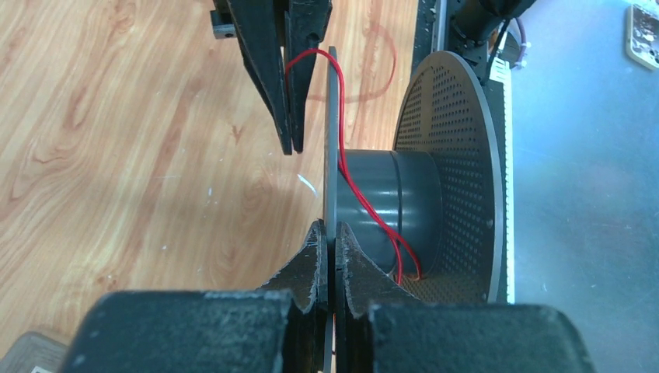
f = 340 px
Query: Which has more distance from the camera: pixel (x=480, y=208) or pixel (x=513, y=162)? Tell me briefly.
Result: Pixel (x=513, y=162) is further away.
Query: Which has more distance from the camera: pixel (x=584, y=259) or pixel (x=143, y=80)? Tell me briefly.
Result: Pixel (x=584, y=259) is further away.
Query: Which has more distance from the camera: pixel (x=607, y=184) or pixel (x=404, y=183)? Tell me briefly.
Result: Pixel (x=607, y=184) is further away.
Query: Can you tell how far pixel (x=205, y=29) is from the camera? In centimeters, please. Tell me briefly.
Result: Pixel (x=205, y=29) sits about 41.0 centimetres away.
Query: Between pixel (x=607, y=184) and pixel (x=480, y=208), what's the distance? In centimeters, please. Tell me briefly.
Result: That's roughly 52.3 centimetres.
